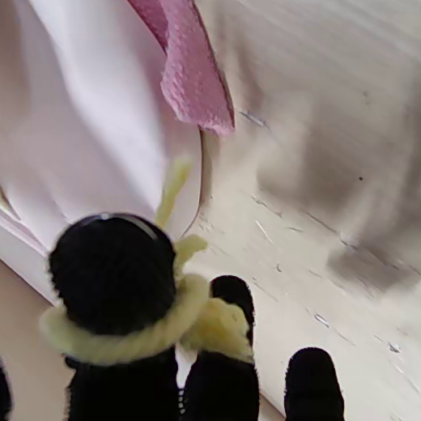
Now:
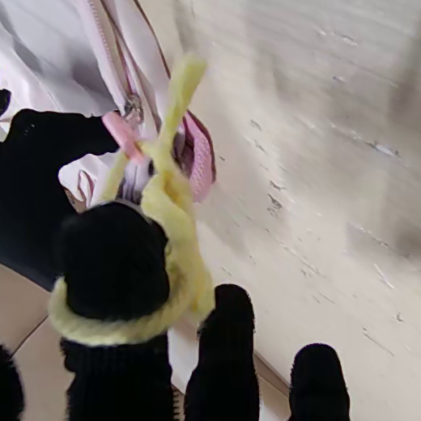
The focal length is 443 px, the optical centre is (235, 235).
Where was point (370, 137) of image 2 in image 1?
[244, 106]
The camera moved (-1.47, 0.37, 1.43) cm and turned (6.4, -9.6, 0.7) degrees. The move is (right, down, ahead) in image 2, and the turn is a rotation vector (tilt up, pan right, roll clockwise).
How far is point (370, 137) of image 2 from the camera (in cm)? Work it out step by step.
In image 1: (244, 106)
Lens distortion: small
Without the rotation = (244, 106) rotated by (-6.4, 9.6, -0.7) degrees = (317, 156)
Shift in x = 317 - 370 = -53 px
Pixels from centre = 317 - 235 = 82 px
Depth = (focal length * move right - pixels from centre * move ahead) / shift = (443 * (-1.47) - 82 * 1.43) / (-53) = (-651.21 - 117.26) / (-53) = -768.47 / (-53) = 14.5 cm
